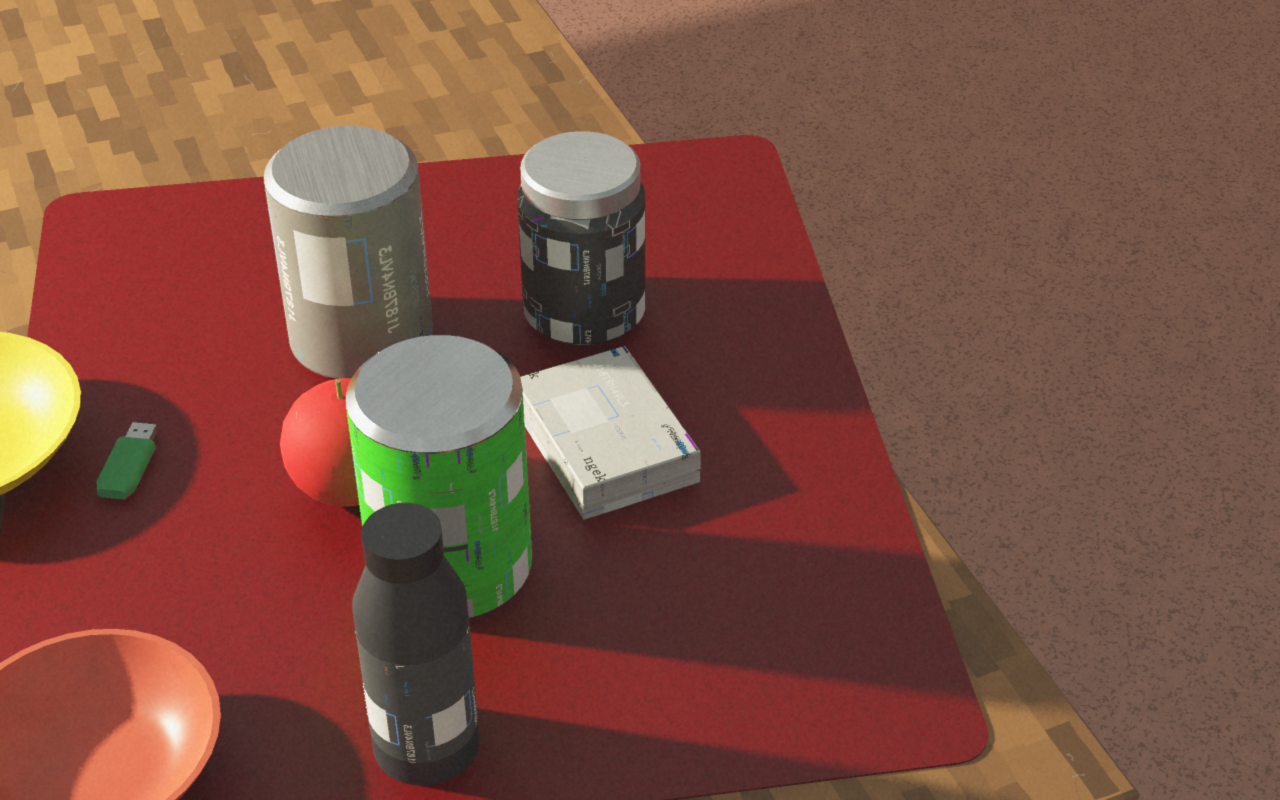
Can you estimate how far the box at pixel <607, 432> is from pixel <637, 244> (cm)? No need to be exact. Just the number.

11

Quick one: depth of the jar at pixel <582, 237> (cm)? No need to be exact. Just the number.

95

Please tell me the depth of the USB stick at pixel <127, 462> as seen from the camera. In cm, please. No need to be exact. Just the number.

92

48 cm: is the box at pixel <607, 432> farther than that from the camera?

yes

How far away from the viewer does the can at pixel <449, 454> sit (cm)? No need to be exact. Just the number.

78

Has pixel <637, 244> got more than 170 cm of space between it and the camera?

no

